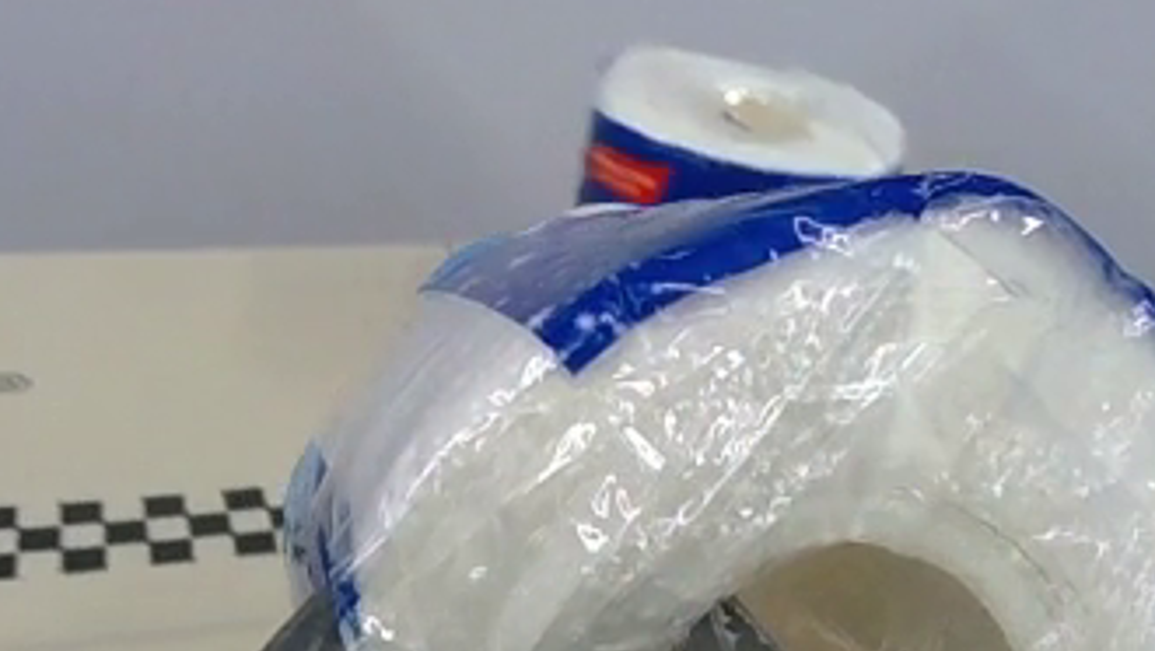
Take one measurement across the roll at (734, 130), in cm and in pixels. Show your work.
Real span ≈ 10.2 cm
Edges: (593, 122), (904, 140)
Apparent span = √((904 - 593)² + (140 - 122)²) = 312 px
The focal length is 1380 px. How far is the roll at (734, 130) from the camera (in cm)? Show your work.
Depth = focal length × real span / apparent span = 1380 × 10.2 / 312 = 45.1 cm
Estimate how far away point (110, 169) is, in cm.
72.5
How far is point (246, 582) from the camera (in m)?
0.394
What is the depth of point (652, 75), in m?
0.460
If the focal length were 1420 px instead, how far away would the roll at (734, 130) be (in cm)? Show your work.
Depth = focal length × real span / apparent span = 1420 × 10.2 / 312 = 46.4 cm
